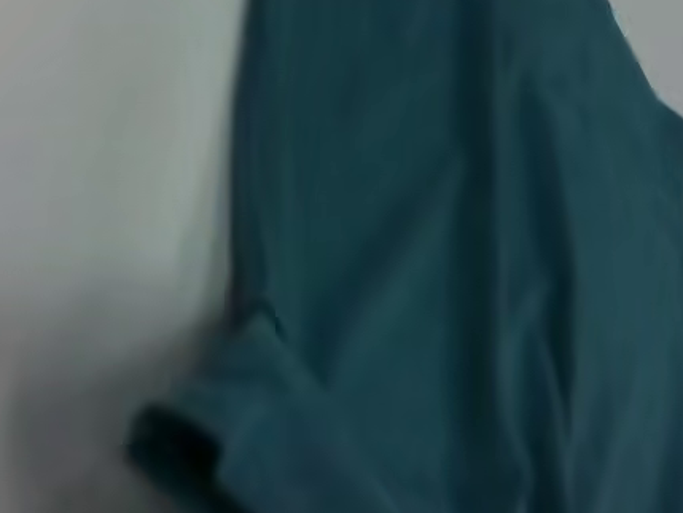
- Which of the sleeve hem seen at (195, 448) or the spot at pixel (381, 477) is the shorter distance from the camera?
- the sleeve hem seen at (195, 448)
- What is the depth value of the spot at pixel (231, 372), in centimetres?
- about 26.8 centimetres
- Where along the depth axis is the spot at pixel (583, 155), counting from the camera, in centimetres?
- about 60.3 centimetres
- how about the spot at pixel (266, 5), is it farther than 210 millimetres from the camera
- yes
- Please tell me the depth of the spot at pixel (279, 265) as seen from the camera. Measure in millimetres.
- about 305 millimetres
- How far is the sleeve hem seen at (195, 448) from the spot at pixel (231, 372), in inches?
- about 1.0 inches
